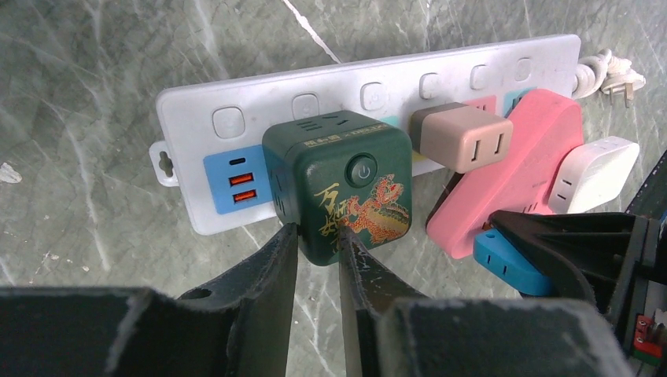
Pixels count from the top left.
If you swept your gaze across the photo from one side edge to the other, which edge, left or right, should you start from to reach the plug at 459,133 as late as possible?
left
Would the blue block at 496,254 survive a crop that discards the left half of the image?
yes
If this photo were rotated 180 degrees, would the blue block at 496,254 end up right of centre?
no
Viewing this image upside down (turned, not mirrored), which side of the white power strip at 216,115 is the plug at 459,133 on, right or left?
left
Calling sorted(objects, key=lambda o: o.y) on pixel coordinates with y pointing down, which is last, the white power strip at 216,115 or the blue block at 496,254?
the blue block
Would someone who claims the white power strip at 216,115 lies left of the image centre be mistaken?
no
